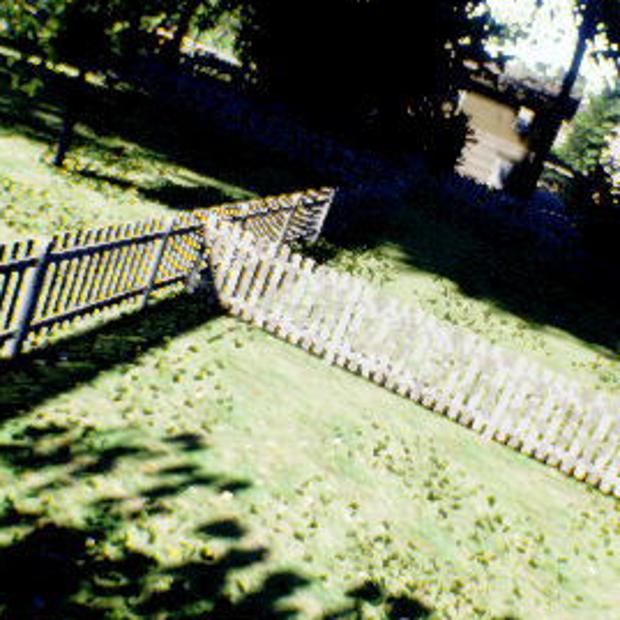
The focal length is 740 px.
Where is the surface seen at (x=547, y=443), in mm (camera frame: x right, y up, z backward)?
(3321, -1846, -9963)

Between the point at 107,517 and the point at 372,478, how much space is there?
9.96 feet

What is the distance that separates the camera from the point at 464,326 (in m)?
15.2

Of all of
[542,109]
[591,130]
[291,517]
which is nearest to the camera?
[291,517]

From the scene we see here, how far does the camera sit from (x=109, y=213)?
45.1ft

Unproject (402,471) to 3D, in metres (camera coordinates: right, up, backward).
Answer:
(1.10, -1.84, -8.48)

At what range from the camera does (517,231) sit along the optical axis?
122ft

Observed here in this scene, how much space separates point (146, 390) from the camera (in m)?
8.32

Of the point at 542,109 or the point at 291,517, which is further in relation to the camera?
the point at 542,109

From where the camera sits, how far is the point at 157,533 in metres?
6.25

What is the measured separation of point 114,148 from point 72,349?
12.3 m

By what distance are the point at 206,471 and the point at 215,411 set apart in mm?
1196

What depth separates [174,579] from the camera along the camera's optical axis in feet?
18.8

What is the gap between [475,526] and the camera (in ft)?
26.0

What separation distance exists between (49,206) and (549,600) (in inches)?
388

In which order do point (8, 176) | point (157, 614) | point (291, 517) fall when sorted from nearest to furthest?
point (157, 614) → point (291, 517) → point (8, 176)

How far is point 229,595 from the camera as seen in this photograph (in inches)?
229

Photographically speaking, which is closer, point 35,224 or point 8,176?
point 35,224

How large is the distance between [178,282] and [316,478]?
4.56 meters

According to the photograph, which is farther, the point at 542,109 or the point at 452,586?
the point at 542,109

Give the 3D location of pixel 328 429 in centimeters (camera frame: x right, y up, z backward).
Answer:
(27, -142, -890)

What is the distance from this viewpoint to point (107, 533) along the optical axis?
6.02m

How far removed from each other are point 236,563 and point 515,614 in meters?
2.67
